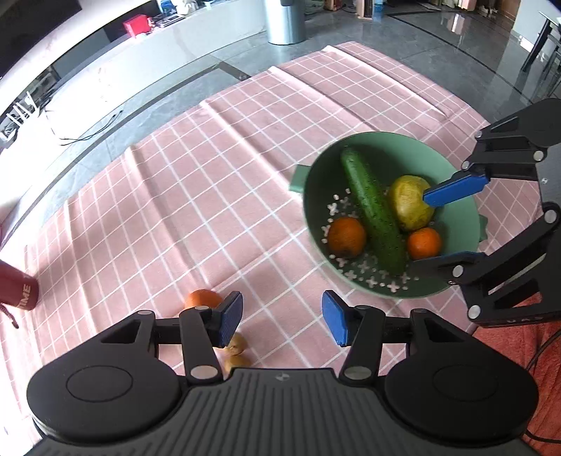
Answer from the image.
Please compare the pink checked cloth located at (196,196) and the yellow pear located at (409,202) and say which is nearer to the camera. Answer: the yellow pear
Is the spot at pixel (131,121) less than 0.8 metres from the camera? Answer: no
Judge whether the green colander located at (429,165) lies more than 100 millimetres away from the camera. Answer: yes
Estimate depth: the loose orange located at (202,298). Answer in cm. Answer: 26.1 centimetres
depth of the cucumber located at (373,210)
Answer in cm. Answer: 27.0 centimetres
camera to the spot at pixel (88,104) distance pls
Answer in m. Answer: 1.049 metres
